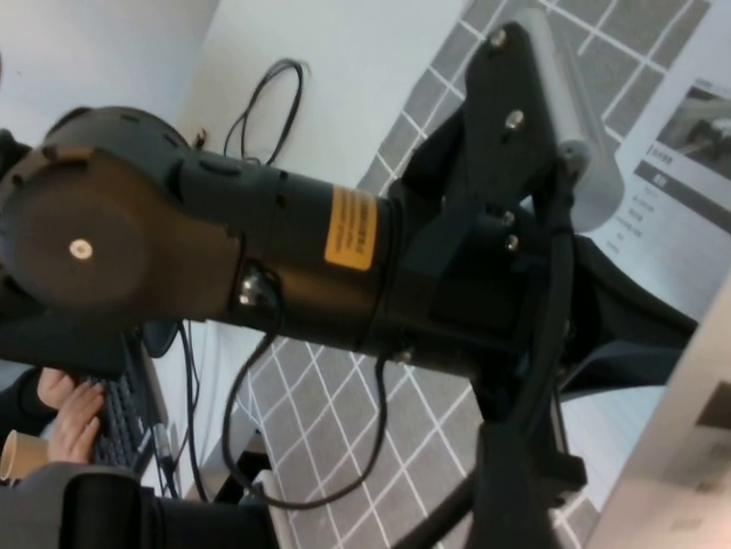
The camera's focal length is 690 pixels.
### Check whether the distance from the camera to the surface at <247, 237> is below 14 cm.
No

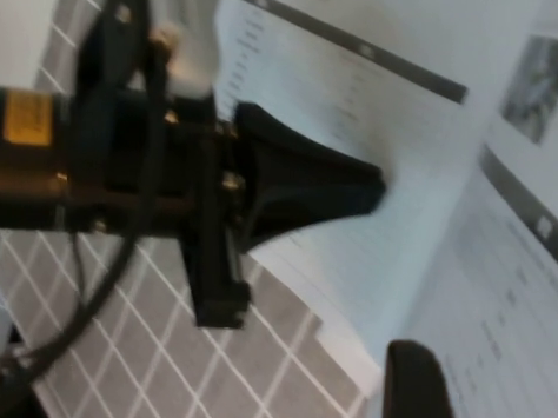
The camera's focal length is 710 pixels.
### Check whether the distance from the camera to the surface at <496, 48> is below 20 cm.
No

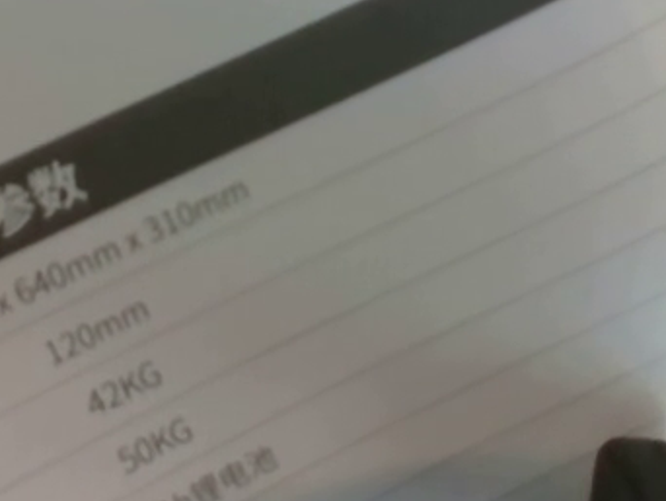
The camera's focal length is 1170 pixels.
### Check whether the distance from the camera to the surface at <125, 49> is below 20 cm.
Yes

